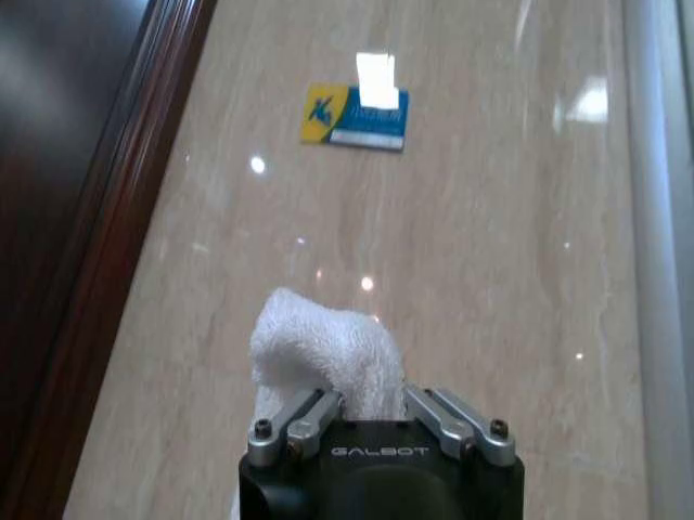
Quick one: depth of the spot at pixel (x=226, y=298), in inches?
Somewhere near 14.2 inches.
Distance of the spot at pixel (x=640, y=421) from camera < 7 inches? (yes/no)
No
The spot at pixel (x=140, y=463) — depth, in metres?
Somewhere near 0.328 metres.
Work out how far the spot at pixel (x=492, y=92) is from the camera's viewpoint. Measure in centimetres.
Looks like 38.6 centimetres.
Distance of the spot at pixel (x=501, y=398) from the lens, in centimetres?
Depth: 30.3 centimetres.
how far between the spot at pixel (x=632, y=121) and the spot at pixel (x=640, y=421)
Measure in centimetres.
22.4 centimetres
